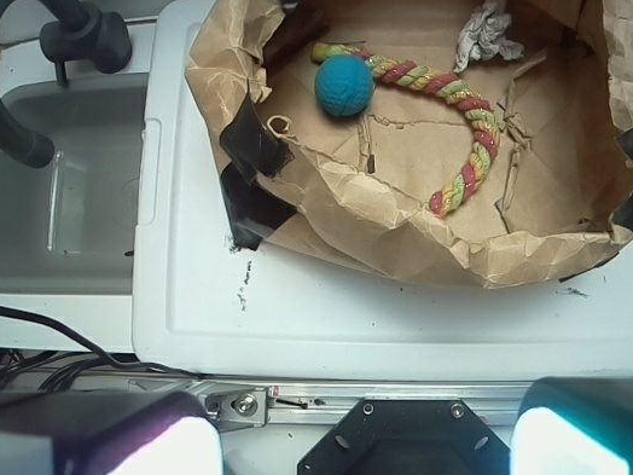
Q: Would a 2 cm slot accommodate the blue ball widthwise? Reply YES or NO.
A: NO
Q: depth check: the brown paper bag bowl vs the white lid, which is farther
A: The white lid
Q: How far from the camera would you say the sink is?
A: 30.7 cm
